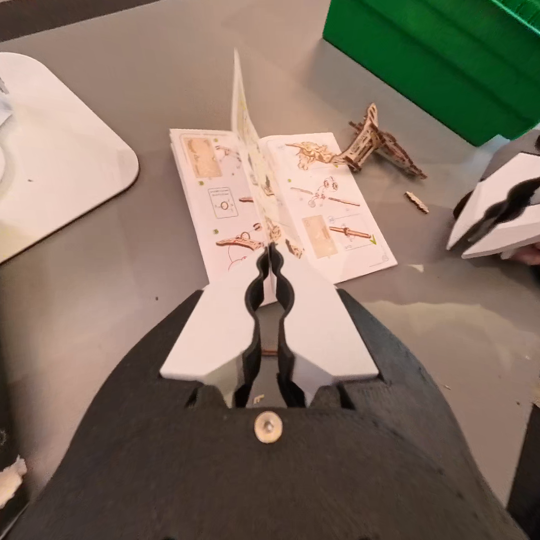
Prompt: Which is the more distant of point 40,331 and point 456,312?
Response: point 456,312

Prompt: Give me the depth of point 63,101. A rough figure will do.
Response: approx. 8 inches

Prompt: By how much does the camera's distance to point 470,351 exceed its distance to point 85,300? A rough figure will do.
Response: approx. 2 inches

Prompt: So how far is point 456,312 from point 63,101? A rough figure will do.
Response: approx. 16 inches

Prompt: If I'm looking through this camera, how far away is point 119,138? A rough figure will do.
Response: approx. 8 inches

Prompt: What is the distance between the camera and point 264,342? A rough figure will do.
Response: approx. 7 inches

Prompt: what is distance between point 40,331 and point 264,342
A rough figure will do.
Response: approx. 6 inches

